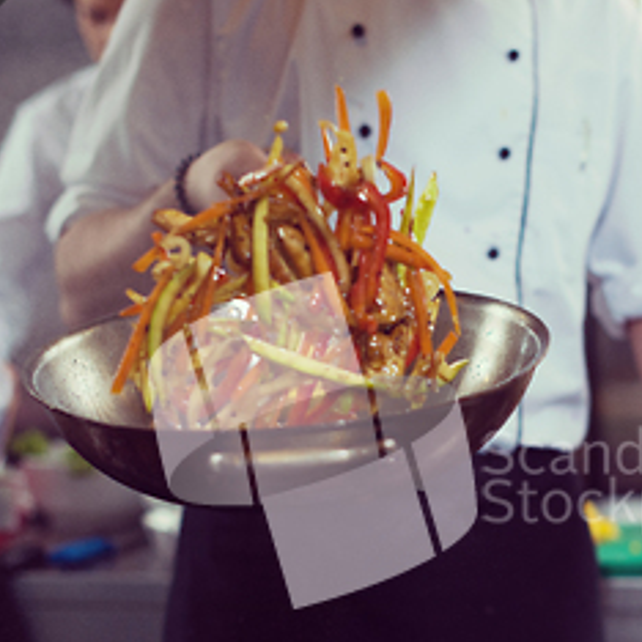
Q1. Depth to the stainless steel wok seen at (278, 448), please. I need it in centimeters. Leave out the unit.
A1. 85.1

